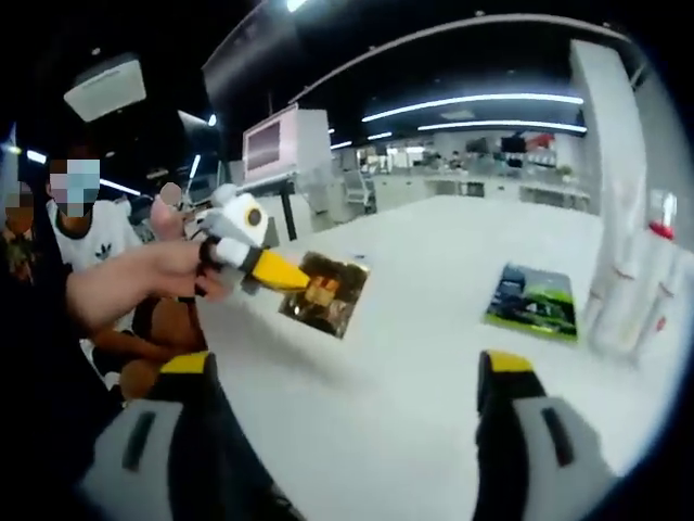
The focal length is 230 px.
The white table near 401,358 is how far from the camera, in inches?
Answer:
around 7.2in
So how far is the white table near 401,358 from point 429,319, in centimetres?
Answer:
around 6.3cm
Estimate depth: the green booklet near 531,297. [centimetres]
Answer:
around 20.4cm
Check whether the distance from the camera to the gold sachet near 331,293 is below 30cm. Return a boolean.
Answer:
true
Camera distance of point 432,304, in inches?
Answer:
around 9.9in
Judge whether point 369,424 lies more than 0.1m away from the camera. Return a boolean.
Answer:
true
